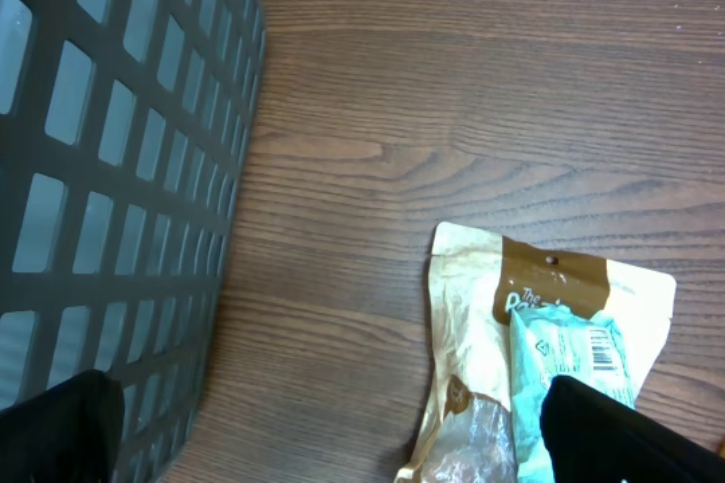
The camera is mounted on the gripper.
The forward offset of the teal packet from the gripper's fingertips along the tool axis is 125mm.
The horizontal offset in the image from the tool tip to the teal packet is 138mm to the right.
